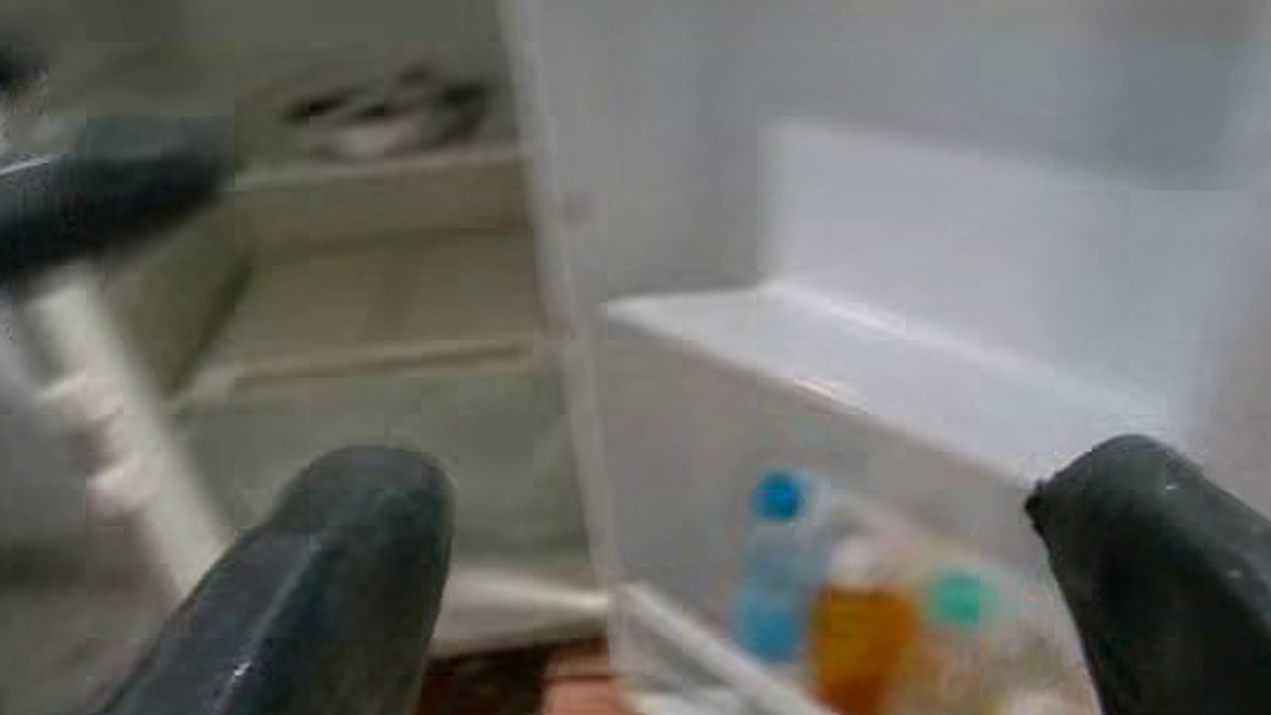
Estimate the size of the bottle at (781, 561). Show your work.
Real size ≈ 11.9 cm
Edges: (766, 663), (795, 475)
Size in the image = √((795 − 766)² + (663 − 475)²) = 190 px
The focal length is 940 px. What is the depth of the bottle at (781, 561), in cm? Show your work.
Distance = focal length × real size / size in the image = 940 × 11.9 / 190 = 58.9 cm
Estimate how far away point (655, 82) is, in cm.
49.6
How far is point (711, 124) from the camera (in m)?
0.492
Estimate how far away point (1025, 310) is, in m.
0.400
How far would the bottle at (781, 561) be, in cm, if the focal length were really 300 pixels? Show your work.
Distance = focal length × real size / size in the image = 300 × 11.9 / 190 = 18.8 cm
